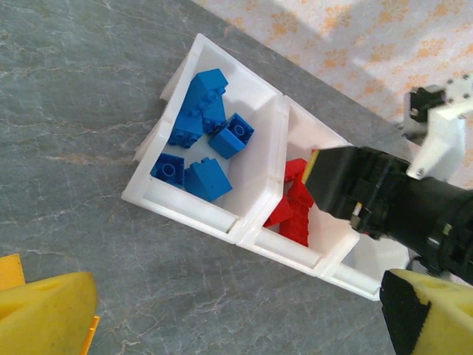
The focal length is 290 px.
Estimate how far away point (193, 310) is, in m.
0.271
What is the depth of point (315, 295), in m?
0.370
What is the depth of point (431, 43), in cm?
56.9
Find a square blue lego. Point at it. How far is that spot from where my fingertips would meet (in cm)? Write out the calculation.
Where the fingertips would meet: at (236, 285), depth: about 9.4 cm
Square blue lego: at (208, 183), depth: about 29.3 cm
Forward = object depth - fingertip depth = 29.3 - 9.4 = 19.9 cm
Right of the fingertips: about -2.6 cm
Down from the fingertips: about -3.0 cm
Total distance = sqrt(forward^2 + right^2 + down^2) = sqrt(19.9^2 + (-2.6)^2 + (-3.0)^2) = 20.3 cm
